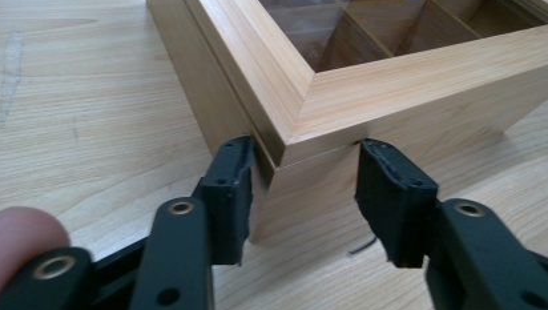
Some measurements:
From the viewpoint of this photo, the surface at (x=287, y=145) is 3.3 inches away.
The surface at (x=246, y=161) appears at a camera distance of 3.3 inches.
Of the surface at (x=448, y=101) and the surface at (x=536, y=52), the more distant from the viewpoint is the surface at (x=536, y=52).
Seen from the camera, the surface at (x=310, y=266) lies at a depth of 5.8 inches.
